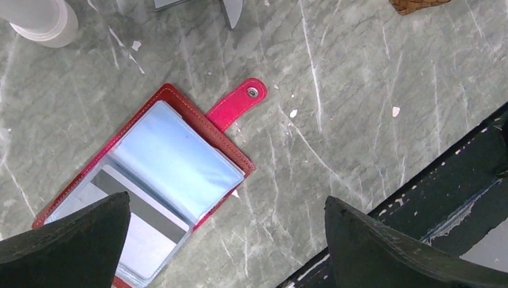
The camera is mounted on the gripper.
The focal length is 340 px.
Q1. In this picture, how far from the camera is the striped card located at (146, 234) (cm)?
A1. 26.5 cm

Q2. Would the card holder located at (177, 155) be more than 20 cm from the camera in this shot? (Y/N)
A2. Y

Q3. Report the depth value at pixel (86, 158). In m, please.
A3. 0.264 m

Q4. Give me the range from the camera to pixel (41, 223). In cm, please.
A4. 25.5 cm

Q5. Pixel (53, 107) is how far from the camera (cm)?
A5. 25.1 cm

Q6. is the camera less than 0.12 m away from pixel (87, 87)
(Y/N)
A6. N

